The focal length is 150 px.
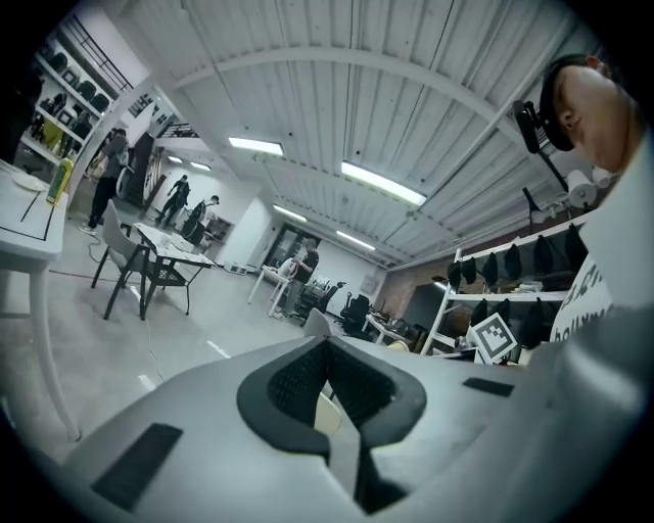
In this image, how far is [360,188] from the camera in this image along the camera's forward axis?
2695 millimetres

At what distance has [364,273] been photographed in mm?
4861

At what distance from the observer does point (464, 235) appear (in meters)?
2.351

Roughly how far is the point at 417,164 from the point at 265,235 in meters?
4.813

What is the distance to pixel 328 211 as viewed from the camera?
4.444 metres

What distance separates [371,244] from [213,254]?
4567 mm

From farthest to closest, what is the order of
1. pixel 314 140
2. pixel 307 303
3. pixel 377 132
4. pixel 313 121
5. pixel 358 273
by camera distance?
pixel 358 273
pixel 307 303
pixel 314 140
pixel 313 121
pixel 377 132

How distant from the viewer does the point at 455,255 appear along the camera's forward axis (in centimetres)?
246.5

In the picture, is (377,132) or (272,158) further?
(272,158)

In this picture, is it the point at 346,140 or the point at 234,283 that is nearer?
the point at 346,140

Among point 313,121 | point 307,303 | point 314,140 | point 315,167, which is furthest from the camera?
point 307,303

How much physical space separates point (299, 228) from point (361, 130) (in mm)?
3628

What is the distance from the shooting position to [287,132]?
2124 millimetres

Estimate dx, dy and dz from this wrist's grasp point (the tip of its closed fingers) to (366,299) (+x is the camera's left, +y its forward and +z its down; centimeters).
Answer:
(-88.5, 309.2, 77.8)

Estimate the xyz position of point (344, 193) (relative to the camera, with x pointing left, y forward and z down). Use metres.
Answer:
(-0.443, 3.224, -1.493)

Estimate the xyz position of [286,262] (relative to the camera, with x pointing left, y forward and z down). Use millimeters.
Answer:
(731, 2911, 15)

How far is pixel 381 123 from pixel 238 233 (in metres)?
4.343

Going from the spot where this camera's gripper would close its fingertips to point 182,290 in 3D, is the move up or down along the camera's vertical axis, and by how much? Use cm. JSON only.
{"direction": "down", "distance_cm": 35.5}

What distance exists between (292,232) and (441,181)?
14.006 ft

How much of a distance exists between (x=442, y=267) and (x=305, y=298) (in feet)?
10.086

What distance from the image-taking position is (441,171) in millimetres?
1559

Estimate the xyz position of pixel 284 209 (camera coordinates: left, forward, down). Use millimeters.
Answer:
(1233, 4537, -1581)

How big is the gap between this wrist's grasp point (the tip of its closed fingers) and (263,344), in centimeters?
200.3

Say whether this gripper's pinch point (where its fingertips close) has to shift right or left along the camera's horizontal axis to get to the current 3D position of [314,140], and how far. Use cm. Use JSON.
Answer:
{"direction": "left", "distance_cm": 17.7}

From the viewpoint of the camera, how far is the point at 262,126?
6.958 feet

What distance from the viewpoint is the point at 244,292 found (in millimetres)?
3293

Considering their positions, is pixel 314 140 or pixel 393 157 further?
pixel 314 140
